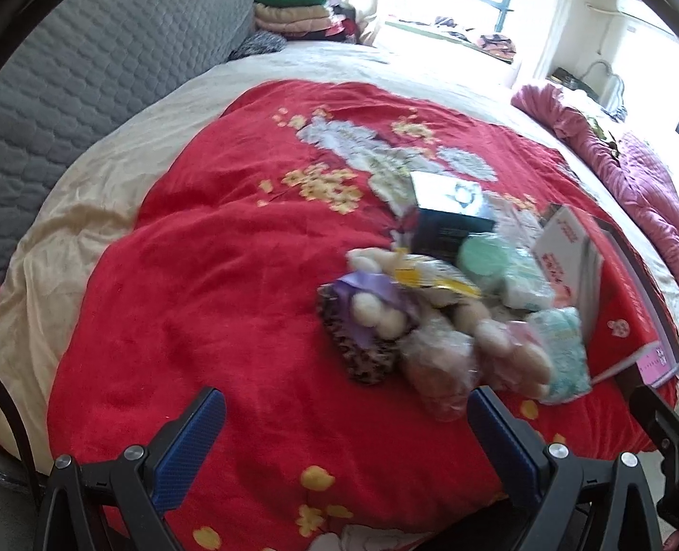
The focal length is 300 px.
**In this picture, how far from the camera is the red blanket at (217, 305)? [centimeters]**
about 21.4 centimeters

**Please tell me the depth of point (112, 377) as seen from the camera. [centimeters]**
about 15.9 centimeters

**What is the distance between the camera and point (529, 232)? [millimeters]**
about 336 millimeters

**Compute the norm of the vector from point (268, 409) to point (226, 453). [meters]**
about 0.039 meters

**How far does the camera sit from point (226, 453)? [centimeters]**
about 14.3 centimeters

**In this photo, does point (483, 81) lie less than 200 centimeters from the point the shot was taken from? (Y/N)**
Y

